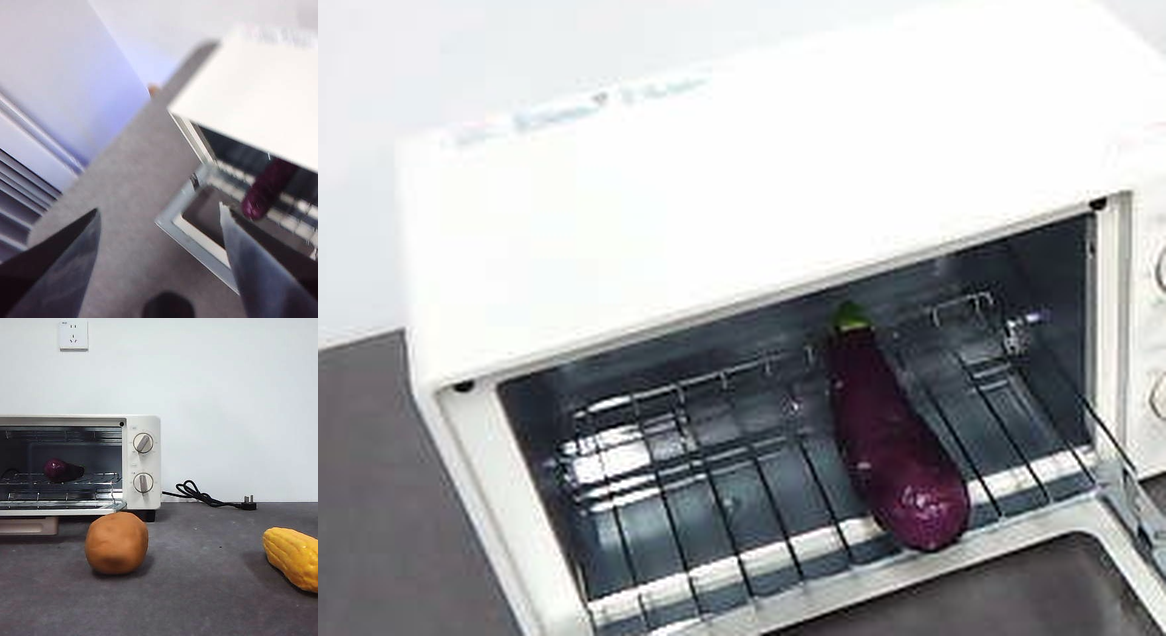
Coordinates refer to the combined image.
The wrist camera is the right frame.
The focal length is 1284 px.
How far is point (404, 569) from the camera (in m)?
0.704
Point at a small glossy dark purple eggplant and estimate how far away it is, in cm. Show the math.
Pixel: (898, 444)
Endpoints: (846, 465), (920, 418)
Span in the image = sqrt((920 - 846)^2 + (465 - 418)^2) = 88 px
Physical span ≈ 3.9 cm
Depth = focal length * physical span / span in the image = 1284 * 3.9 / 88 = 56.9 cm
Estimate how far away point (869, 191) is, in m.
0.542
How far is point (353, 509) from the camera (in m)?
0.745
